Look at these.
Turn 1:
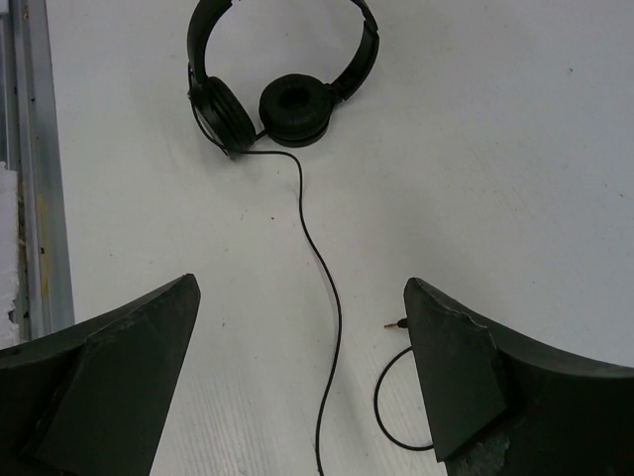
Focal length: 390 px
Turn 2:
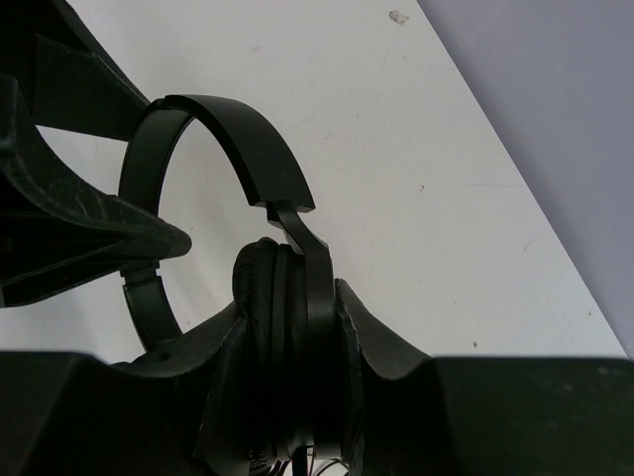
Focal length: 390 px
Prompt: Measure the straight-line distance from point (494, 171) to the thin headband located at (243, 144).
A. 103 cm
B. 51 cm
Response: B

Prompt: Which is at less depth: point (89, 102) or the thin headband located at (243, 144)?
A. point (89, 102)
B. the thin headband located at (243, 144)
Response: B

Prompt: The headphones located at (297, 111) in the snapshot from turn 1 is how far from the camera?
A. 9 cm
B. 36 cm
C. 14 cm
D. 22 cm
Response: B

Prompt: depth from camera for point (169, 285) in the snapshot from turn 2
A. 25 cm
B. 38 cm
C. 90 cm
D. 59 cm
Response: B

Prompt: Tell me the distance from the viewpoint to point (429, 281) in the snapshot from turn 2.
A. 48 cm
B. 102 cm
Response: A

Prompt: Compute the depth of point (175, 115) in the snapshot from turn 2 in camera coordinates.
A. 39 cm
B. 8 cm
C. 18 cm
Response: C

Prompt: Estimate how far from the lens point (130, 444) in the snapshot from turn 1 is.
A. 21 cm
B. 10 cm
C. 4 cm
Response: B

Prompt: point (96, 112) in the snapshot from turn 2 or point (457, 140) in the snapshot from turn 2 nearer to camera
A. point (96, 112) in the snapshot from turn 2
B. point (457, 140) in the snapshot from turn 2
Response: A

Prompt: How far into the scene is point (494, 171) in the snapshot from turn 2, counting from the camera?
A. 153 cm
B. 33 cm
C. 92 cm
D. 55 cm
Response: D

